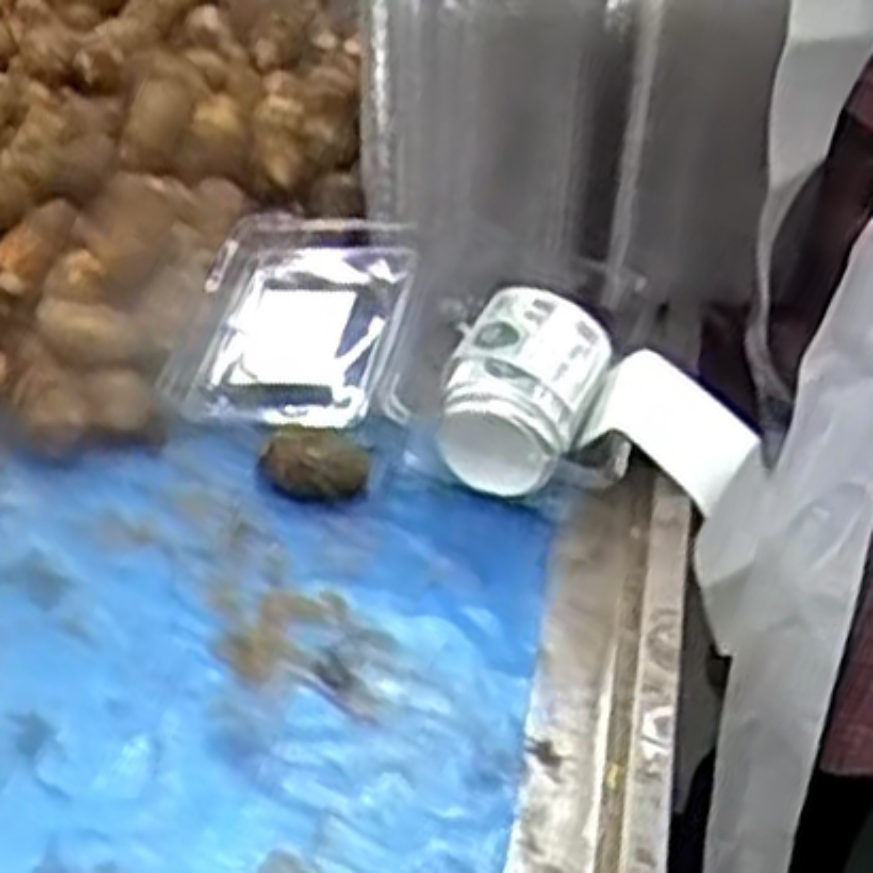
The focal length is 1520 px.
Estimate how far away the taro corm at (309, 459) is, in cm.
83.6
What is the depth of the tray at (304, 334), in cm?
89.2
